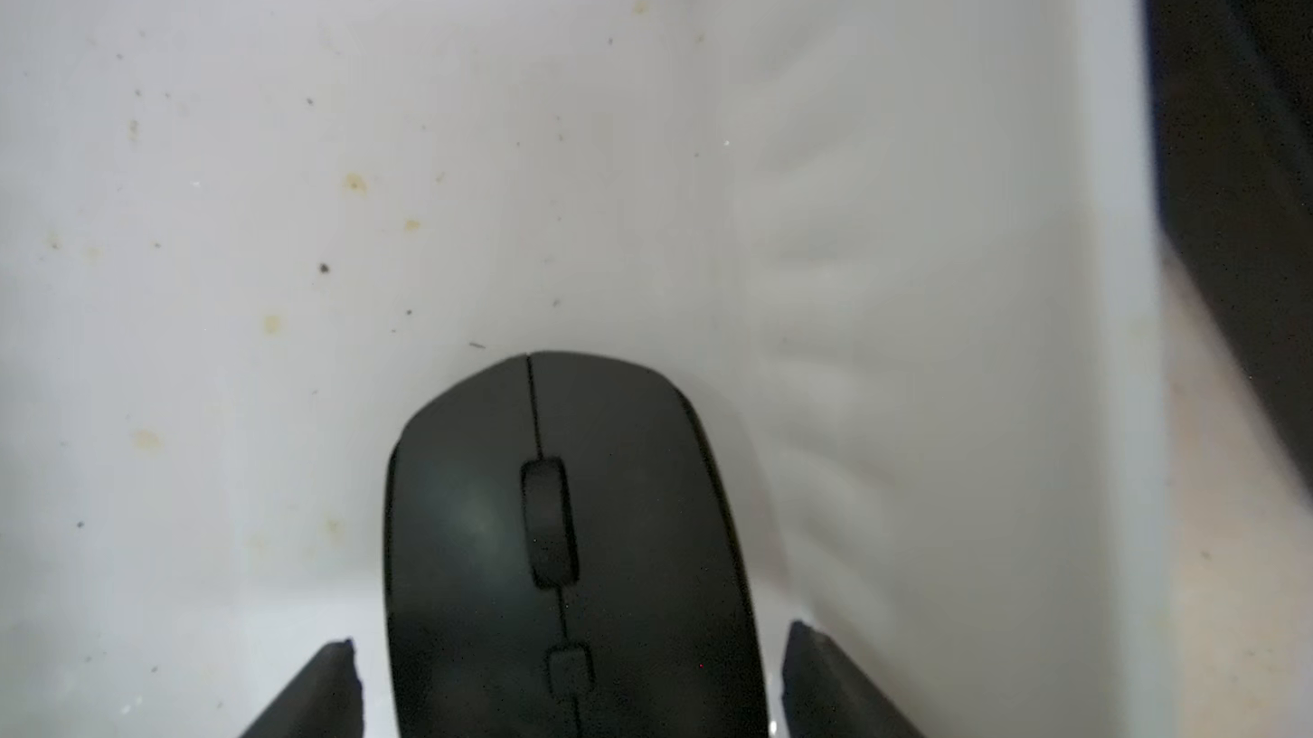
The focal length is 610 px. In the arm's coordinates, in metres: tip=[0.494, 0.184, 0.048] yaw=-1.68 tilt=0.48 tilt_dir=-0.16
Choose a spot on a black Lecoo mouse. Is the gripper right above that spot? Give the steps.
Black Lecoo mouse: pixel (570, 547)
Spot straight below the gripper: (571, 672)
Error right in the image ≈ 0.000 m
Error up in the image ≈ 0.018 m
Image right, in the arm's axes = (cos(yaw), sin(yaw)) = (cos(-1.68), sin(-1.68)) = (-0.109, -0.994)
Image up, in the arm's axes = (-sin(yaw), cos(yaw)) = (0.994, -0.109)
Move = error right · image right + error up · image up = 0.000 · (-0.109, -0.994) + 0.018 · (0.994, -0.109) = (0.018, -0.002) m
New position = tip + move = (0.494, 0.184) + (0.018, -0.002) = (0.512, 0.182) m
Distance to move = √(0.018² + (-0.002)²) = 0.018 m
Lined up (within 0.02 m)? 0.018 < 0.02, so yes
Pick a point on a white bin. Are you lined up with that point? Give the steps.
White bin: pixel (178, 171)
Spot straight below the gripper: (571, 672)
Error right in the image ≈ -0.072 m
Error up in the image ≈ 0.077 m
Image right, in the arm's axes = (cos(yaw), sin(yaw)) = (cos(-1.68), sin(-1.68)) = (-0.109, -0.994)
Image up, in the arm's axes = (-sin(yaw), cos(yaw)) = (0.994, -0.109)
Move = error right · image right + error up · image up = -0.072 · (-0.109, -0.994) + 0.077 · (0.994, -0.109) = (0.084, 0.063) m
New position = tip + move = (0.494, 0.184) + (0.084, 0.063) = (0.578, 0.247) m
Distance to move = √(0.084² + 0.063²) = 0.105 m
Lined up (within 0.02 m)? 0.105 ≥ 0.02, so no
